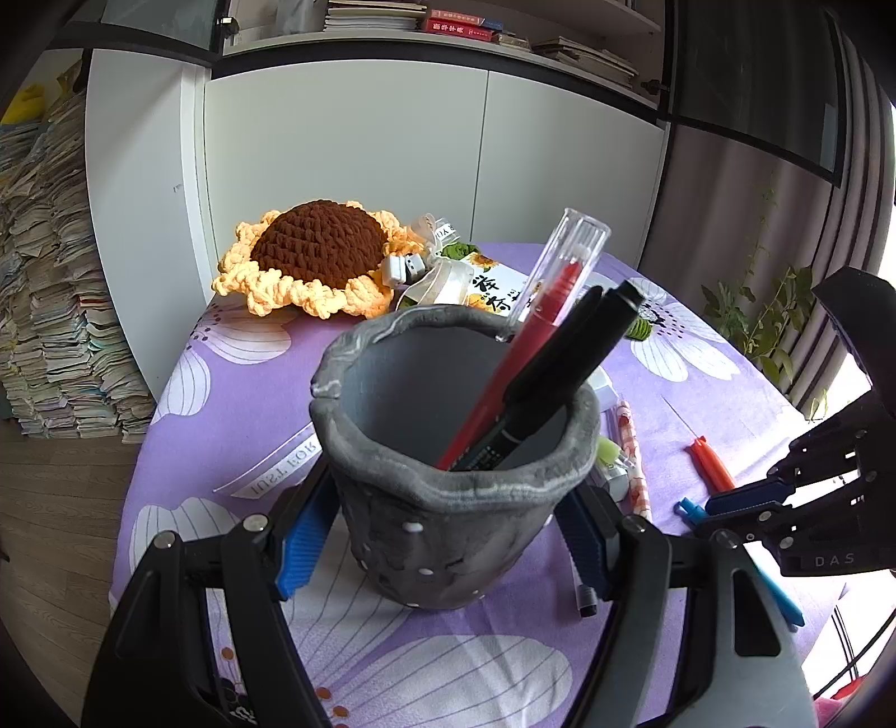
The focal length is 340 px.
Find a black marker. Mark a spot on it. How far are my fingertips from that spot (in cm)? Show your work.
Where the fingertips would meet: at (449, 455), depth ≈ 13.1 cm
Black marker: at (565, 380), depth ≈ 7.8 cm
Ahead = object depth - fingertip depth = 7.8 - 13.1 = -5.3 cm
Right of the fingertips ≈ 2.7 cm
Down from the fingertips ≈ -3.1 cm
Total distance = sqrt(ahead^2 + right^2 + down^2) = sqrt((-5.3)^2 + 2.7^2 + (-3.1)^2) = 6.7 cm
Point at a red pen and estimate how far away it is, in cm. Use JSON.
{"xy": [538, 325], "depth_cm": 8.9}
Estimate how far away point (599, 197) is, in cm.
70.8
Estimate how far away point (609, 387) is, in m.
0.219
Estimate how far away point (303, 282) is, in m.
0.255
